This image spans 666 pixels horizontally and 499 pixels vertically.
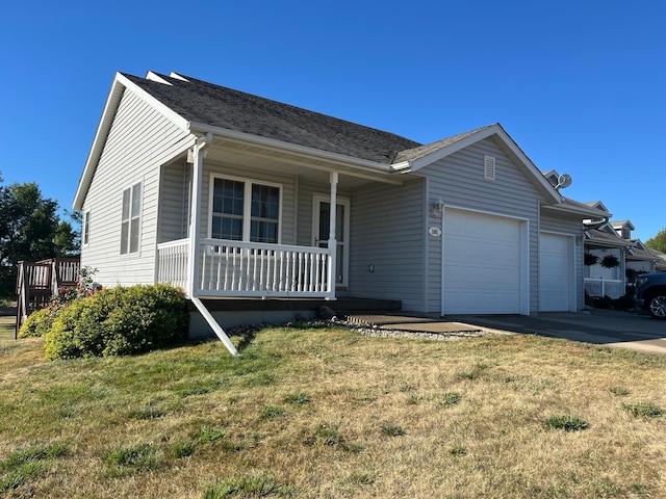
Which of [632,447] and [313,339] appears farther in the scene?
[313,339]

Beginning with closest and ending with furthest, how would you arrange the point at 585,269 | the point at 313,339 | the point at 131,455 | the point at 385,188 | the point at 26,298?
the point at 131,455 < the point at 313,339 < the point at 385,188 < the point at 26,298 < the point at 585,269

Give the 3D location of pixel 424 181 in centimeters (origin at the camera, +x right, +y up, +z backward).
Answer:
(185, 138, -968)

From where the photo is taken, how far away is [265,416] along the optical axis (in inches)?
152

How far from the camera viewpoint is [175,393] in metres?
4.55

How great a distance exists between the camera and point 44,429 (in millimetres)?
3717

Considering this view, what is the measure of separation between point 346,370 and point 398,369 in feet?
1.86

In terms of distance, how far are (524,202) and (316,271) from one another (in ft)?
19.4

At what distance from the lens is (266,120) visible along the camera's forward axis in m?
9.55

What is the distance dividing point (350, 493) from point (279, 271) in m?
6.33

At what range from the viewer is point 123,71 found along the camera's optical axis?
11.5 metres

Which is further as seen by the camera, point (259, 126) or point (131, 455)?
point (259, 126)

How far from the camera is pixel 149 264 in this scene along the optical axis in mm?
9516

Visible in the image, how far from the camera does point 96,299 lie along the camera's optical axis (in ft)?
23.8

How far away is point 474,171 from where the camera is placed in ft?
34.7

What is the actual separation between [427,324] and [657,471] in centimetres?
498

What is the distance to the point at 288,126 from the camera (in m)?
9.69

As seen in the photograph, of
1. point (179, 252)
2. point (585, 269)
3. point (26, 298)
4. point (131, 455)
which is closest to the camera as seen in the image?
point (131, 455)

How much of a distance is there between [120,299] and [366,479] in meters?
5.53

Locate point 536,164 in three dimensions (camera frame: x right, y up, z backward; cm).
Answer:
(481, 200, -1129)

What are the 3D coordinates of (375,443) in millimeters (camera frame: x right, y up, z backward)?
(296, -1364, -3355)

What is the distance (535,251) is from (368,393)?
8732 mm

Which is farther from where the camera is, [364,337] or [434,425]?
[364,337]
